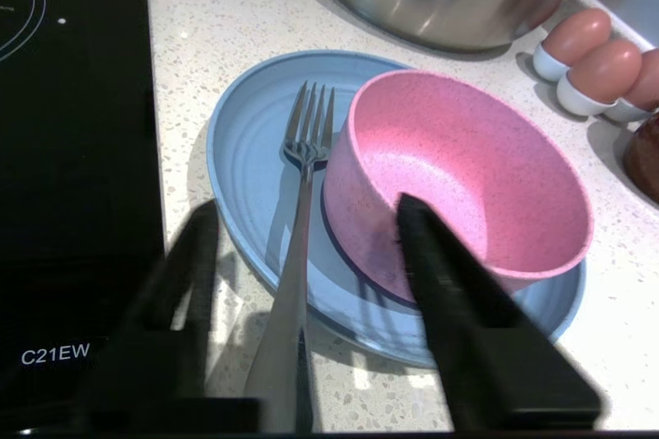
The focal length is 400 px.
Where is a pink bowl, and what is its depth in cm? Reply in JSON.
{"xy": [467, 174], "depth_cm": 24.3}
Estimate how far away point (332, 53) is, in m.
0.250
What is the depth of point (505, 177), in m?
0.224
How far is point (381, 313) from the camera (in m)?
0.181
